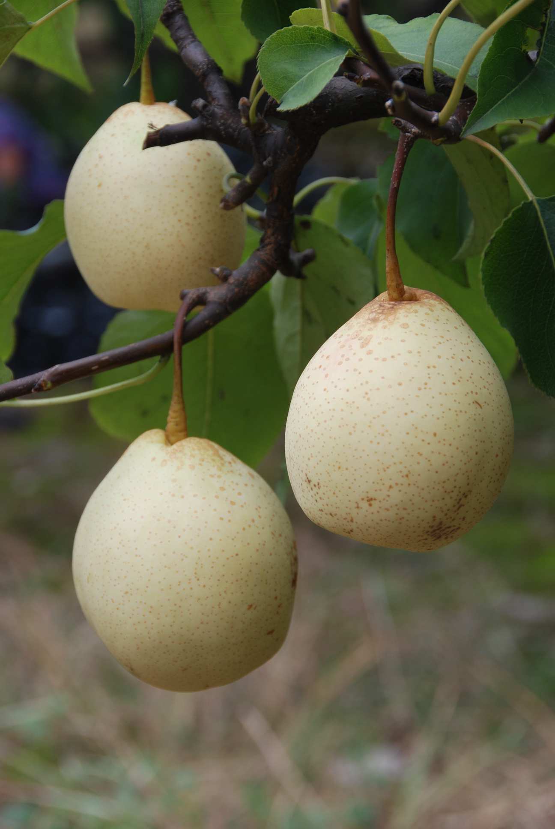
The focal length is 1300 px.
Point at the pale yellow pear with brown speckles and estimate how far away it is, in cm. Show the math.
Position in the image: (400, 427)
Endpoints: (380, 544), (422, 291)
Size in pixels = √((422 - 380)² + (544 - 291)²) = 256 px
Physical size ≈ 8.1 cm
Depth = focal length · physical size / size in pixels = 1300 · 8.1 / 256 = 41.1 cm
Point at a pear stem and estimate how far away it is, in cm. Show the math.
Position in the image: (392, 202)
Endpoints: (391, 300), (402, 132)
Size in pixels = √((402 - 391)² + (300 - 132)²) = 168 px
Physical size ≈ 5.4 cm
Depth = focal length · physical size / size in pixels = 1300 · 5.4 / 168 = 41.8 cm
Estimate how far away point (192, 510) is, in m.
0.463
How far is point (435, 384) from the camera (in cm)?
40.3
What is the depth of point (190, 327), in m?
0.474
